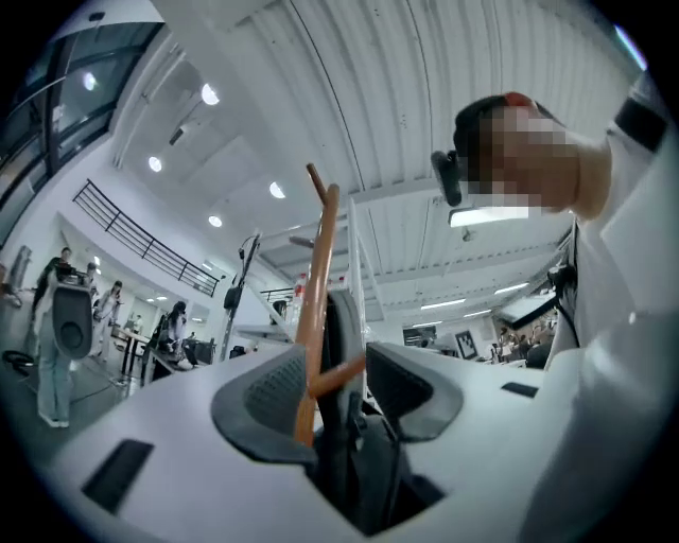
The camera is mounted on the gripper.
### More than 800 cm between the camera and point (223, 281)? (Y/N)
N

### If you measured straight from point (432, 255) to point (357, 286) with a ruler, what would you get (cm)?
276.5 cm

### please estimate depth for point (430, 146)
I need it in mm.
1154 mm

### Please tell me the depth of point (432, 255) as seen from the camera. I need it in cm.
269.9 cm

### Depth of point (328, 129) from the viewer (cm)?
107.7 cm

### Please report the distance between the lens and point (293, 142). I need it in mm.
1150 mm

